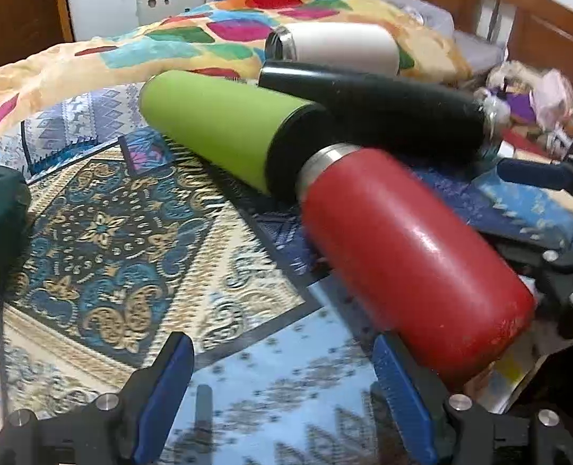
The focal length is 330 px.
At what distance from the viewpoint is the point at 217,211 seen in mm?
207

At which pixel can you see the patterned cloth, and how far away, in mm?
(115,251), 183 mm

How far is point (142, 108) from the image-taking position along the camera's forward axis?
0.823 feet

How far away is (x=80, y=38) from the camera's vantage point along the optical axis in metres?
1.40

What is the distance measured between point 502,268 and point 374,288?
53 mm

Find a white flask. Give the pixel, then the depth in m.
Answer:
(332, 47), 0.286 m

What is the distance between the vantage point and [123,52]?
47.3 cm

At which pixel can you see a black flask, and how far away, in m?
(375, 111), 0.231 m

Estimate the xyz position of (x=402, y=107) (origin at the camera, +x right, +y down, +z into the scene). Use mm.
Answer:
(88, -96, 226)

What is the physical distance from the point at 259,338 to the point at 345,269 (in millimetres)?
51

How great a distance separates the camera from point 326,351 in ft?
0.46

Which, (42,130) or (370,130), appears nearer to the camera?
(370,130)

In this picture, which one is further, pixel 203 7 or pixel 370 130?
pixel 203 7

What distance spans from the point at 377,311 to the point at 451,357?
37 mm

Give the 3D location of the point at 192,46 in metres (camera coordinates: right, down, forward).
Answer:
(-0.180, -0.366, 0.545)

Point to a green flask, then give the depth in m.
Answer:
(232, 129), 0.186 m

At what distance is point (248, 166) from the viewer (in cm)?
18.4

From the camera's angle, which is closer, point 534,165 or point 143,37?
point 534,165

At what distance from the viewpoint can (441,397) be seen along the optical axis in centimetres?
7.3

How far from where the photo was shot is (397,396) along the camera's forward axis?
87mm

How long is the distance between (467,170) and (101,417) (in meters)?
0.30

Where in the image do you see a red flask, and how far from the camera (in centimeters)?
[412, 256], 11.6 centimeters
